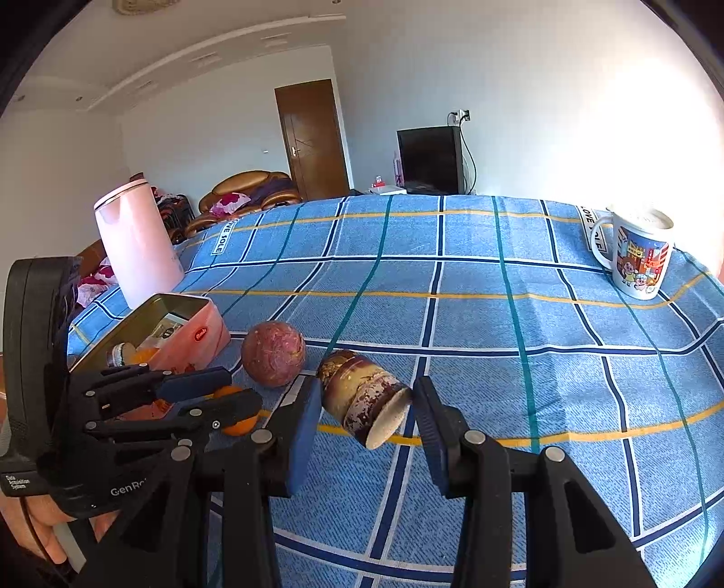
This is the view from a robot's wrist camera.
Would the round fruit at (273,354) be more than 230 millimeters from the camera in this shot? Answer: No
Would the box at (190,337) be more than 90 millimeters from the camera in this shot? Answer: Yes
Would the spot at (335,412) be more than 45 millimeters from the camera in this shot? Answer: Yes
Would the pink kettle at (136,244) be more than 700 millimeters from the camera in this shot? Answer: No
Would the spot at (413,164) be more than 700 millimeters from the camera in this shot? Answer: Yes
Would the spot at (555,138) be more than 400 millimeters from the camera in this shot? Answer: Yes
